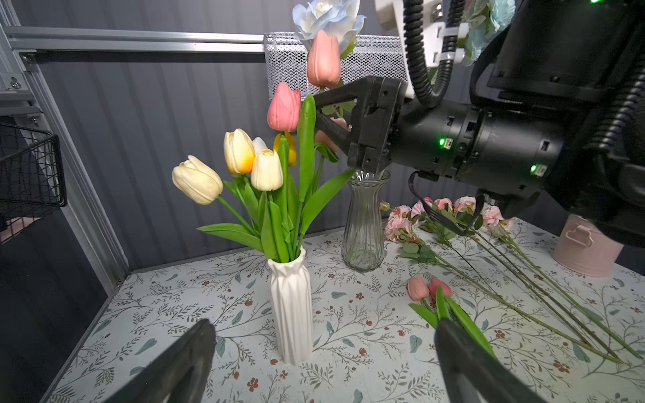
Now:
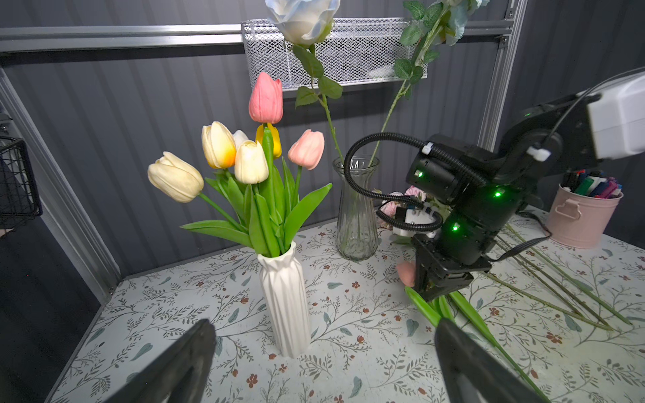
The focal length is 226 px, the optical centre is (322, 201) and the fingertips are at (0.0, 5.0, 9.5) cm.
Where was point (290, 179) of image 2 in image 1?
[302, 188]
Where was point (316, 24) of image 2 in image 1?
[340, 42]
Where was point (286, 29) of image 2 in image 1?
[312, 45]
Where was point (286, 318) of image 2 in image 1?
[291, 324]
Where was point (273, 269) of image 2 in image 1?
[282, 275]
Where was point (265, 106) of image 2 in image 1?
[282, 115]
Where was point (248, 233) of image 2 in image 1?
[260, 237]
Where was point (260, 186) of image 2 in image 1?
[274, 194]
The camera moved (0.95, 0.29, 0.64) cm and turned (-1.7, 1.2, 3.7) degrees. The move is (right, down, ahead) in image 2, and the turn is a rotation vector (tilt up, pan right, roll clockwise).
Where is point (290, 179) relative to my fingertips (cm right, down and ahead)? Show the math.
Match in image 1: (302, 188)
Lens distortion: small
Without the rotation = (302, 188) rotated by (1.7, -1.2, -3.7) degrees = (296, 183)
Parallax in x = 296 − 290 = 6 px, too small to triangulate
Depth ≈ 28.5 cm
Right of the camera ≈ -4.1 cm
Down from the camera ≈ -2.5 cm
From the fingertips = (right, down, depth) − fingertips = (-4.1, -2.5, 28.5) − (0.0, 5.0, 9.5) = (-4.1, -7.5, 19.0) cm
Is that point where the fingertips would close? no
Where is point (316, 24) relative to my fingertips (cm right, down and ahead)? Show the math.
Match in image 1: (340, 42)
Lens distortion: small
Without the rotation = (340, 42) rotated by (1.7, -1.2, -3.7) degrees = (325, 31)
Parallax in x = 325 − 316 = 9 px, too small to triangulate
Depth ≈ 22.4 cm
Right of the camera ≈ -0.6 cm
Down from the camera ≈ -16.4 cm
From the fingertips = (right, down, depth) − fingertips = (-0.6, -16.4, 22.4) − (0.0, 5.0, 9.5) = (-0.6, -21.4, 12.9) cm
Is that point where the fingertips would close? no
